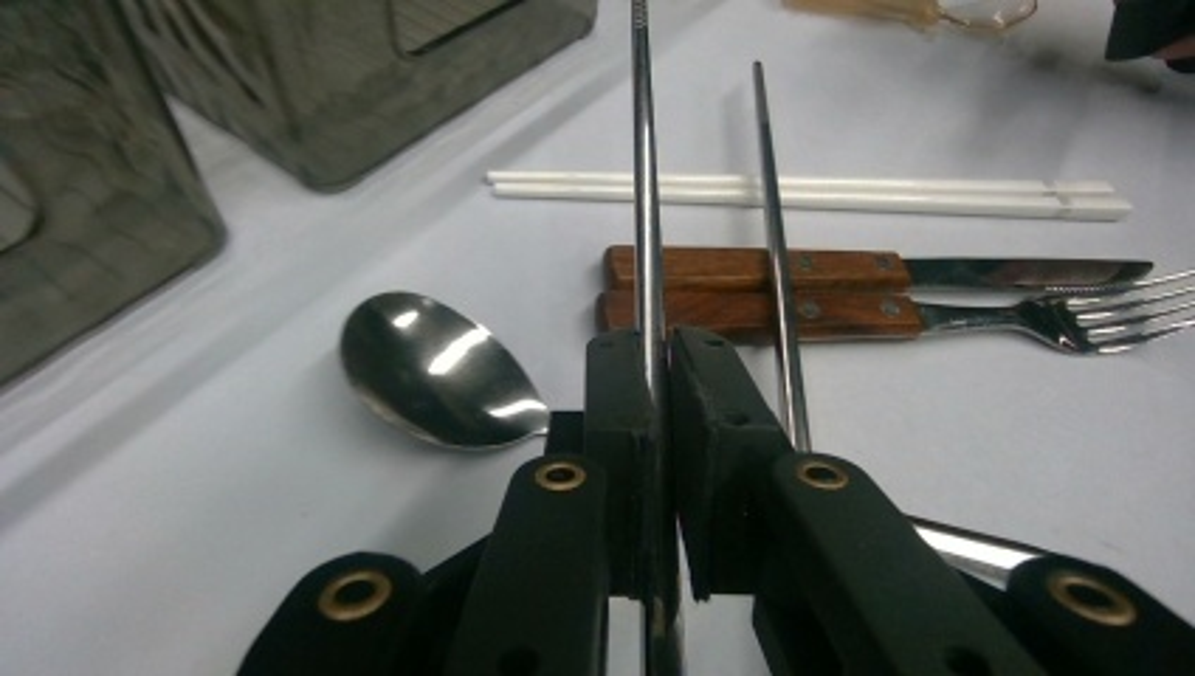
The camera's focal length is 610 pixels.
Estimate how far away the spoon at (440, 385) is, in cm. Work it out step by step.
True span ≈ 3.2 cm
Edges: (416, 435), (473, 322)
Span in the image = √((473 − 416)² + (435 − 322)²) = 127 px
Depth = focal length × true span / span in the image = 610 × 3.2 / 127 = 15.4 cm
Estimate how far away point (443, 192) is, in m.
0.198
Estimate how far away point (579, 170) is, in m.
0.214
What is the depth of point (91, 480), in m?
0.135
